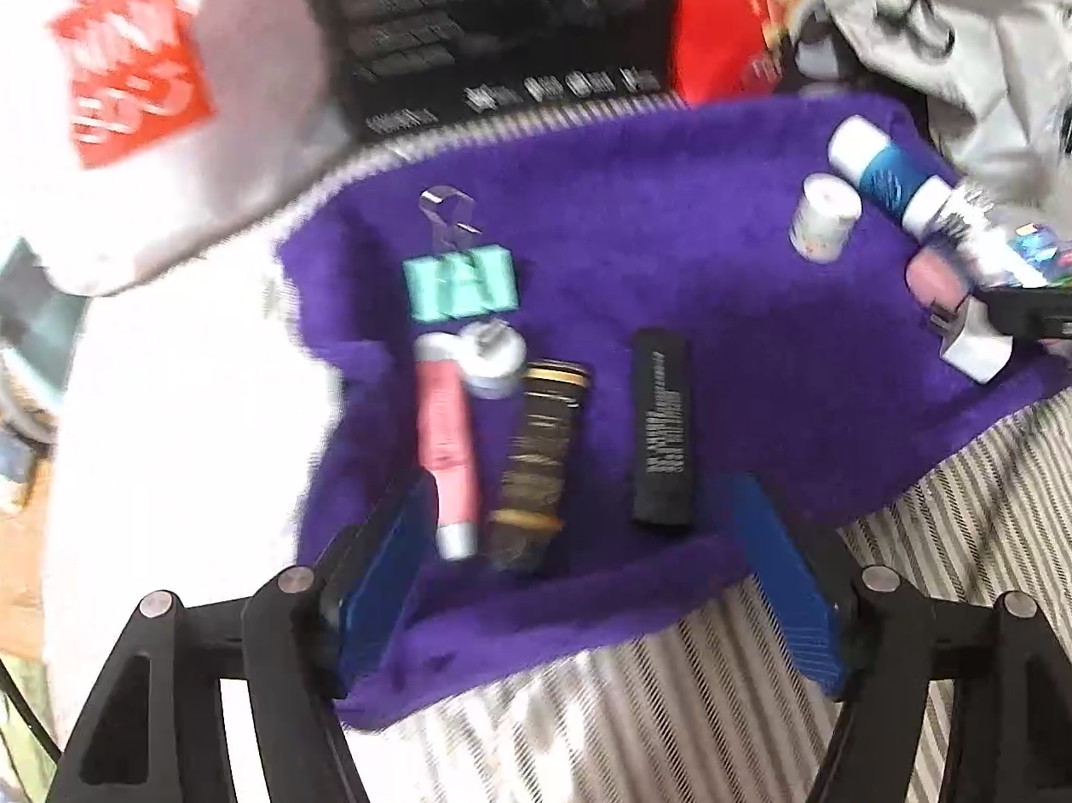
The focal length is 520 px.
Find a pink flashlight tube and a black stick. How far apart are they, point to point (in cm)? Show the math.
Pink flashlight tube: pixel (446, 438), depth ~ 17.8 cm
Black stick: pixel (663, 429), depth ~ 18.0 cm
Difference in the image plane ~ 7.7 cm
Depth difference = 18.0 - 17.8 = 0.2 cm
Total distance = sqrt(difference in the image plane**2 + depth difference**2) = sqrt(7.7**2 + 0.2**2) = 7.7 cm
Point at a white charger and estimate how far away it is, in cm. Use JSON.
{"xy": [976, 348], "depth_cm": 18.7}
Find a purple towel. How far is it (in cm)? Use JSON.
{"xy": [682, 225], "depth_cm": 25.2}
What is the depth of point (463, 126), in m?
0.311
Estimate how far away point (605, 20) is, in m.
0.277
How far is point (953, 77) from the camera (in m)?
0.224
